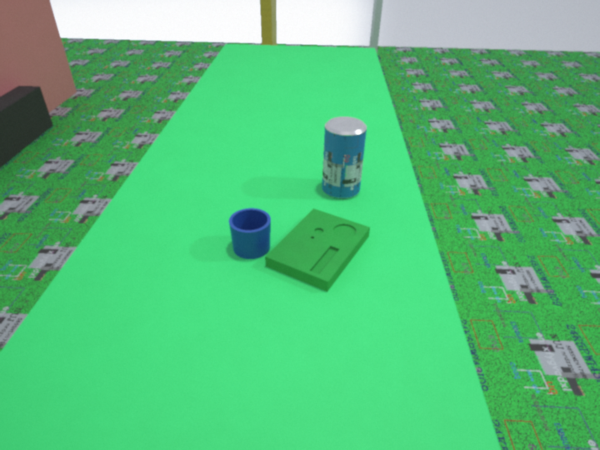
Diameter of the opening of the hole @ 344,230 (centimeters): 3
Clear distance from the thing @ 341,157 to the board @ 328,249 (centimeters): 6
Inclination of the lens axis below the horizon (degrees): 36
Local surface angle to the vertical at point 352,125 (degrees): 90
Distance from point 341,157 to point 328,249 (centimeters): 16
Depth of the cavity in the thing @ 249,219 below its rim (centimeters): 4
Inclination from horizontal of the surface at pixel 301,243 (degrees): 0
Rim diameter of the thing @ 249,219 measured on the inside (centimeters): 5
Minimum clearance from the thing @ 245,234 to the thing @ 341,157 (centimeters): 15
